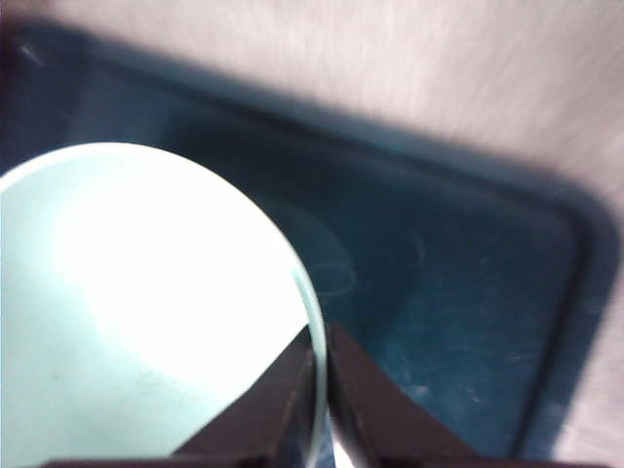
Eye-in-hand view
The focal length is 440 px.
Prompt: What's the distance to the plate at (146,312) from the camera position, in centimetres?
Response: 16.9 centimetres.

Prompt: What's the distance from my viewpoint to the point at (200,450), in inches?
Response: 2.7 inches.

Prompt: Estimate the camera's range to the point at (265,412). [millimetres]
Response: 78 millimetres.

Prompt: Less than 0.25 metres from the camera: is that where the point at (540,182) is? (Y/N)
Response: Y.

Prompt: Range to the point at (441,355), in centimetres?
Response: 16.4 centimetres.

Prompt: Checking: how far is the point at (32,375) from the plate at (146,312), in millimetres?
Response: 42 millimetres.

